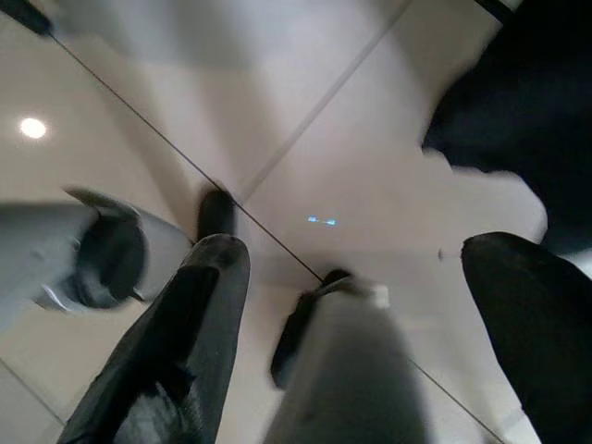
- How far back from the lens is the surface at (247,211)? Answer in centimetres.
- About 62.0 cm from the camera.
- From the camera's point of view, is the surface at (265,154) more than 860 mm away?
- no
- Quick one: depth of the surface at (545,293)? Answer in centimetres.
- It's roughly 7.0 cm from the lens.
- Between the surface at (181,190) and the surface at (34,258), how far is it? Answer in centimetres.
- Somewhere around 40.8 cm.
